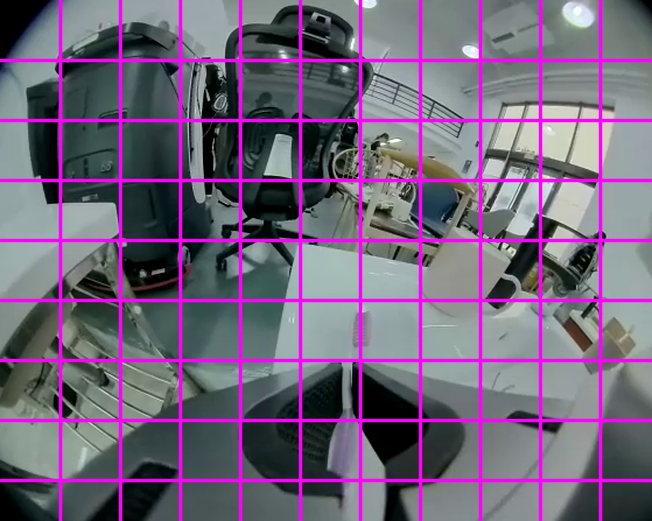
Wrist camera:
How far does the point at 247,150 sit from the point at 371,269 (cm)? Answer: 68.8 cm
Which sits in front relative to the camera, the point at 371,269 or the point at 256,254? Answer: The point at 371,269
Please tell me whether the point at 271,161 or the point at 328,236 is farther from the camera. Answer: The point at 328,236
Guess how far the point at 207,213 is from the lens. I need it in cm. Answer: 103.4 cm
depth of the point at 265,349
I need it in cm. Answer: 58.5 cm
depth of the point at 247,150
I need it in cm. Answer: 61.1 cm
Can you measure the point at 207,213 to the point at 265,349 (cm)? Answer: 94.0 cm
